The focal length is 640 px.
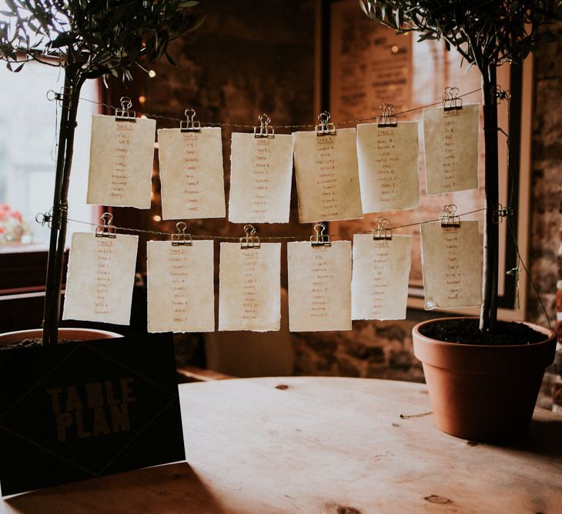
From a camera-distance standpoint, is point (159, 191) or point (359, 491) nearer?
point (359, 491)

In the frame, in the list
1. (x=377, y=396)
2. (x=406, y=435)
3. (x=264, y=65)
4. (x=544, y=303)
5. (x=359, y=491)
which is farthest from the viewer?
(x=264, y=65)

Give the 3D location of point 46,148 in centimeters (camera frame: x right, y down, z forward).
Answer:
(-98, -46, 269)

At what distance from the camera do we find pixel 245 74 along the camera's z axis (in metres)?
3.39

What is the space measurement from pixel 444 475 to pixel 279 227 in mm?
2584

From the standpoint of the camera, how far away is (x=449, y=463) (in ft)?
3.80

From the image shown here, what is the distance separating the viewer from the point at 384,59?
335cm

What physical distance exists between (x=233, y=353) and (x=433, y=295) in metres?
1.95

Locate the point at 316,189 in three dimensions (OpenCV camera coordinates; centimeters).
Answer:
(8, -14, 137)

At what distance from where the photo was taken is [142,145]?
51.3 inches

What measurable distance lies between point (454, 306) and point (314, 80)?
2.54 metres

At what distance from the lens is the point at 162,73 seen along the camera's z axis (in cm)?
307

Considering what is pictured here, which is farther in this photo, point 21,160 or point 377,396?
point 21,160

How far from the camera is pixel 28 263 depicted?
2658mm

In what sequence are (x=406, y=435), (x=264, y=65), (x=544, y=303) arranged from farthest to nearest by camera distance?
(x=264, y=65) → (x=544, y=303) → (x=406, y=435)

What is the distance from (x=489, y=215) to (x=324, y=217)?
343mm

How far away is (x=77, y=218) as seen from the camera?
2.80m

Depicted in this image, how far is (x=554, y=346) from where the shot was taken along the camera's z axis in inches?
51.6

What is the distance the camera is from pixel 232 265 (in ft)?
4.43

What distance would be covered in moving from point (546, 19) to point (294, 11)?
2417 millimetres

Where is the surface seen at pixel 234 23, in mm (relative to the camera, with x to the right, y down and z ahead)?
(-242, -1212, 3324)

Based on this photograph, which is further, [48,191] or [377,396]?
[48,191]

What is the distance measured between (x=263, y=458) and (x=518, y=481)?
0.44 meters
